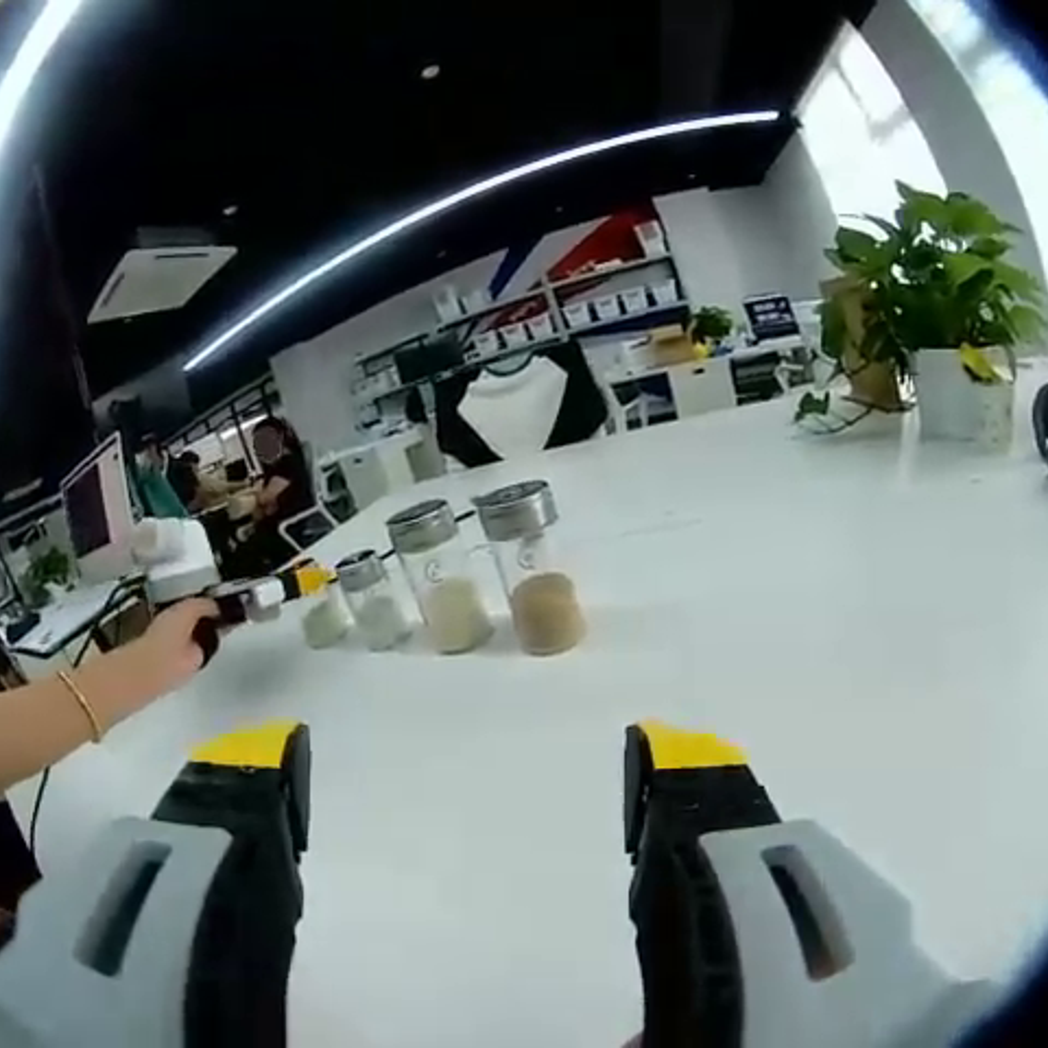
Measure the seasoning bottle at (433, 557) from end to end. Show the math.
Actual size ≈ 12.8 cm
Edge pixels: (414, 507), (470, 650)
Size in the image = √((470 - 414)² + (650 - 507)²) = 154 px
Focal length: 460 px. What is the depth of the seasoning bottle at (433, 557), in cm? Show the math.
Distance = focal length × actual size / size in the image = 460 × 12.8 / 154 = 38.2 cm
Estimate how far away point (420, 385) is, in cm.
391.2
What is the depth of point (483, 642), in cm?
38.4
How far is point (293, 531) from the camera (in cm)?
211.1
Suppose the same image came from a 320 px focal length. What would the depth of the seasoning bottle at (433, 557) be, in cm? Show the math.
Distance = focal length × actual size / size in the image = 320 × 12.8 / 154 = 26.6 cm
